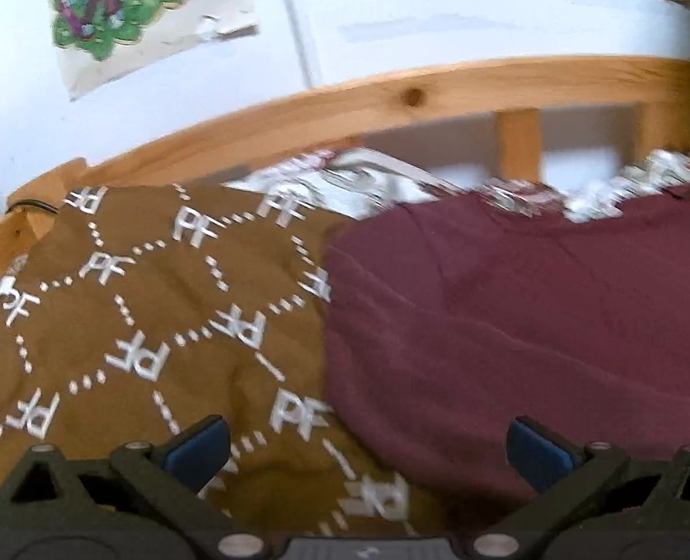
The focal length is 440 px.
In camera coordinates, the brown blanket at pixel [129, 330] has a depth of 229 mm.
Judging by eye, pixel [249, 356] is 254 mm from the camera.
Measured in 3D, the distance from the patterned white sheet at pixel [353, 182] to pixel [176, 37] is 278 mm.
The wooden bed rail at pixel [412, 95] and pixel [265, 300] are 255 mm apart.
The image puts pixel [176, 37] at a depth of 417 mm.
